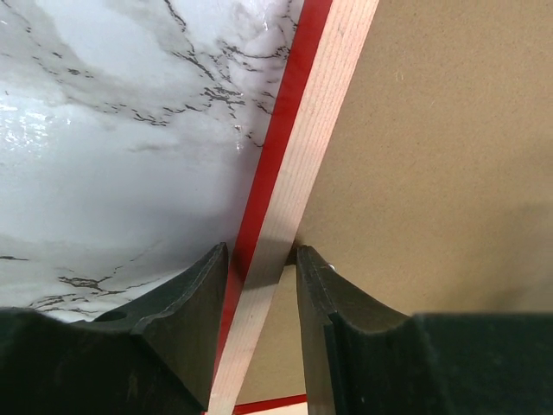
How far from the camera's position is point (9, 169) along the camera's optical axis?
0.106 metres

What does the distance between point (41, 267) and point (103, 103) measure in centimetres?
6.7

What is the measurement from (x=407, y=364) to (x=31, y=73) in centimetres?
11.9

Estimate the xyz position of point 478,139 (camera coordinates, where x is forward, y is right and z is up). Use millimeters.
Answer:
(175, 104, 38)

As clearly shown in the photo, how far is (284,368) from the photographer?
0.675 feet

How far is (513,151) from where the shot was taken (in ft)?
0.624

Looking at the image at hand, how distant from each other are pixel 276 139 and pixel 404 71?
63 millimetres

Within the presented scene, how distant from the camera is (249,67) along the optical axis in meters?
0.118

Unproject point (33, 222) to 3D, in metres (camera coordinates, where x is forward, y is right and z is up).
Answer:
(0.116, -0.085, -0.004)

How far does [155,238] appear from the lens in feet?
0.447

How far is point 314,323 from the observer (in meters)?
0.086

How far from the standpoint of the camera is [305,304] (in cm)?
10.8

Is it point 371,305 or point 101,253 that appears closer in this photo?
point 371,305

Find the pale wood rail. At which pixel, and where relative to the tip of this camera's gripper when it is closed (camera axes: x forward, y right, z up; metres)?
[333,112], offset (-0.022, 0.027, 0.056)

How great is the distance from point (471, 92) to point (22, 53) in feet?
0.580

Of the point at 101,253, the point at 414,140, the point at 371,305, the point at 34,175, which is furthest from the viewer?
the point at 414,140

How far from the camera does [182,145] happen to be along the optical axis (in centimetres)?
12.3

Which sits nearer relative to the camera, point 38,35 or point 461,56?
point 38,35
